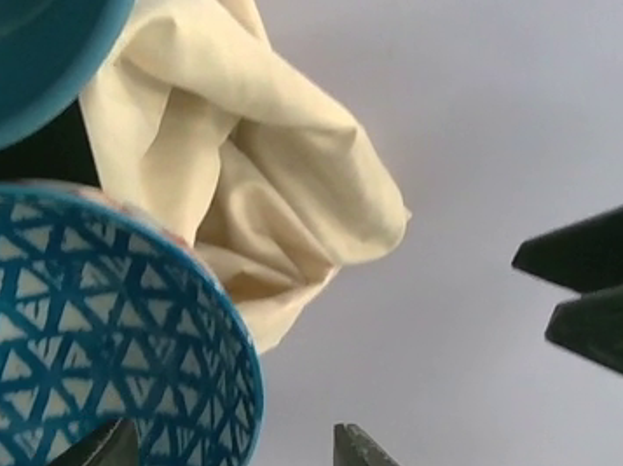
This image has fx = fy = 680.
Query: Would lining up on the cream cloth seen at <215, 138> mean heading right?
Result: Nope
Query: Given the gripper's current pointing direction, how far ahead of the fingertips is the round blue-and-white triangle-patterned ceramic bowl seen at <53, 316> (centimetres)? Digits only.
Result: 6.4
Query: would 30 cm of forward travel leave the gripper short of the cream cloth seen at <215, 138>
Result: Nope
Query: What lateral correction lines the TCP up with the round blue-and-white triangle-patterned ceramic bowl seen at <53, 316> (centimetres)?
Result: 6.0 to the left
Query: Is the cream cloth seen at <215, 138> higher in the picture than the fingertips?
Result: Yep
